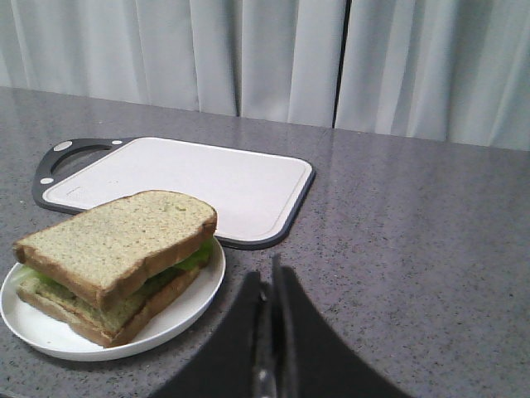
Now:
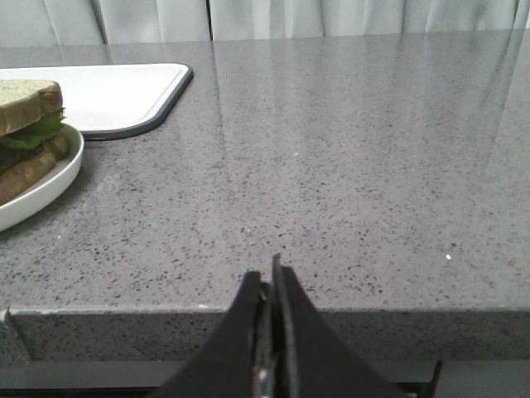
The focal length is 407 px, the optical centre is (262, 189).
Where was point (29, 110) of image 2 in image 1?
[195, 242]
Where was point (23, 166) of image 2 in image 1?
[177, 281]
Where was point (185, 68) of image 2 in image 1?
[309, 167]
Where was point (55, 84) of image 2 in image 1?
[214, 212]
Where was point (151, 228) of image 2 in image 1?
hidden
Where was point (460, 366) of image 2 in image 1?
out of view
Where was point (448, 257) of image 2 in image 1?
out of view
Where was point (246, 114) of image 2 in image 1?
[363, 241]
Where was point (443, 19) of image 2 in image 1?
out of view
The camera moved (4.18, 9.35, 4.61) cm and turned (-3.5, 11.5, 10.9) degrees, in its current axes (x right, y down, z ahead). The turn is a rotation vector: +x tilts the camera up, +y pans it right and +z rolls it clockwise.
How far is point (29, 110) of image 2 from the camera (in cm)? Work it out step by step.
In image 1: (195, 242)
Lens distortion: small
Corrected for the turn = (195, 242) rotated by (3.5, -11.5, -10.9) degrees = (118, 239)
Disparity in y = 239 − 110 = 129 px
Pixels from centre = 239 − 189 = 50 px
Depth = (focal length × move down − pixels from centre × move ahead) ÷ disparity = (407 × 9.35 − 50 × 4.61) ÷ 129 = (3805.45 − 230.5) ÷ 129 = 3574.95 ÷ 129 = 27.7 cm
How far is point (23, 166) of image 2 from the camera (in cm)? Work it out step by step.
In image 1: (177, 281)
Lens distortion: small
Corrected for the turn = (177, 281) rotated by (3.5, -11.5, -10.9) degrees = (107, 283)
Disparity in y = 283 − 166 = 117 px
Pixels from centre = 283 − 189 = 94 px
Depth = (focal length × move down − pixels from centre × move ahead) ÷ disparity = (407 × 9.35 − 94 × 4.61) ÷ 117 = (3805.45 − 433.34) ÷ 117 = 3372.11 ÷ 117 = 28.8 cm
